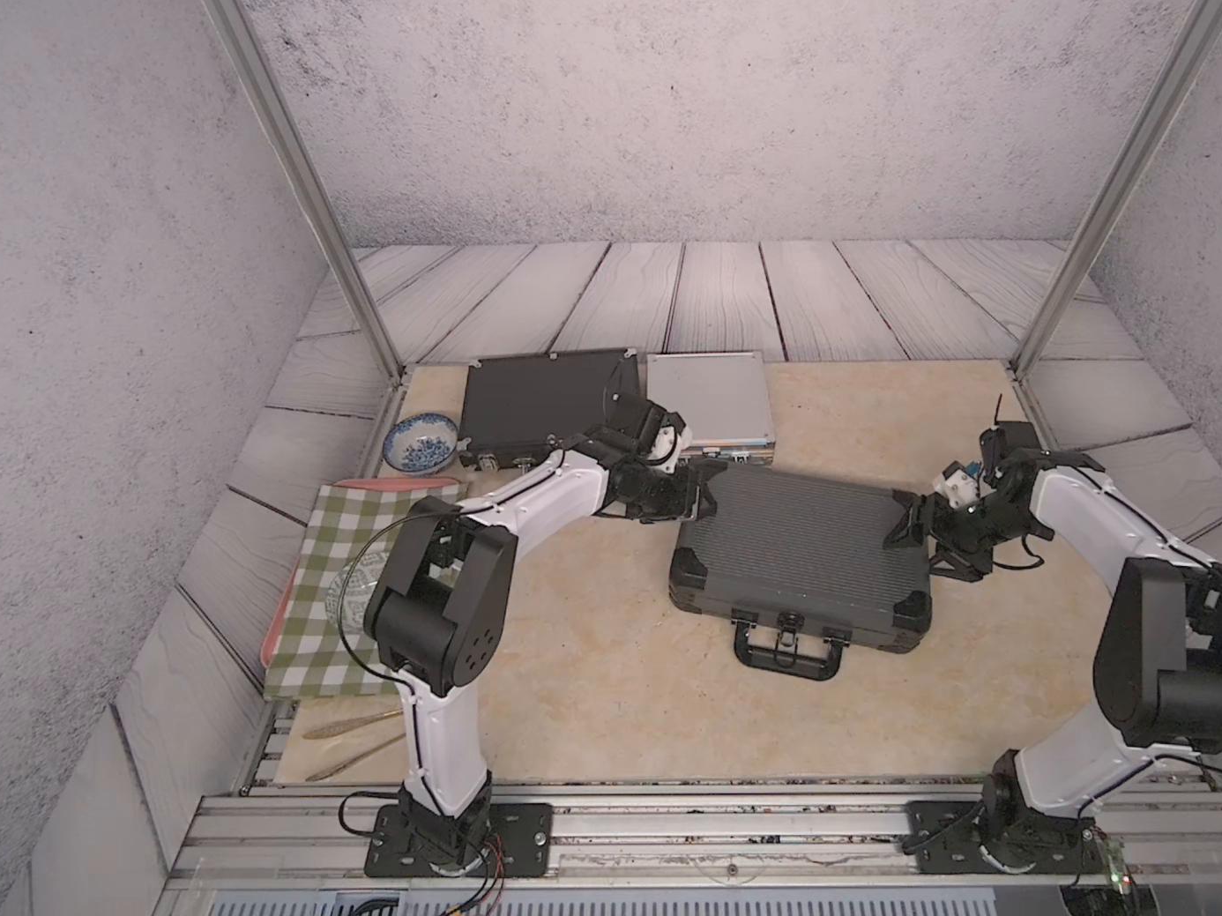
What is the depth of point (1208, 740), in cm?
47.9
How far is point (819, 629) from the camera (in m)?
0.865
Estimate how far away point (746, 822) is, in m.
0.763
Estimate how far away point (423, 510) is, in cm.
53.3
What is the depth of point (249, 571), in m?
0.853
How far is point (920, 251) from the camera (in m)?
1.093
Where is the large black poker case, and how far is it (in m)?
(803, 569), 0.867 m
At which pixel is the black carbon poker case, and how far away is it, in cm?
(519, 404), 111.7 cm
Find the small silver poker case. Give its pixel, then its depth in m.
(726, 398), 1.109 m
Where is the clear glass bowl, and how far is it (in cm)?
(348, 604), 90.7 cm
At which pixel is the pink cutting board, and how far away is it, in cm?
(408, 482), 105.9 cm
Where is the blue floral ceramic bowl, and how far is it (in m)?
(423, 443), 1.104 m
